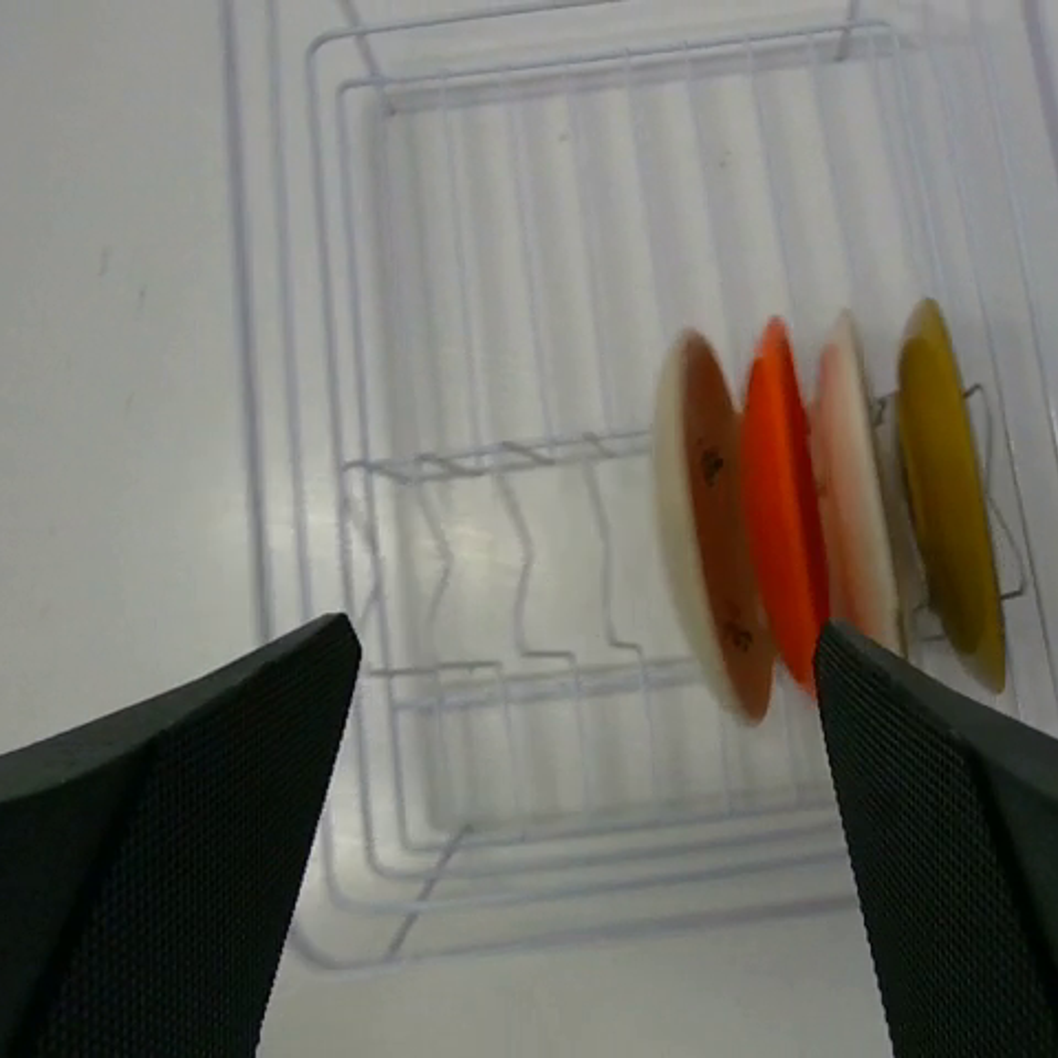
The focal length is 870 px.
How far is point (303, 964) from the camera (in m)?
0.38
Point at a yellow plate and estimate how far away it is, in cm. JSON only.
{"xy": [937, 457], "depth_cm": 27.8}
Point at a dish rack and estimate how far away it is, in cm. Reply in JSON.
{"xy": [492, 199], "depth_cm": 43.3}
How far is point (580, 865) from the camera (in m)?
0.39
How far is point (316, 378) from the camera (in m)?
0.42
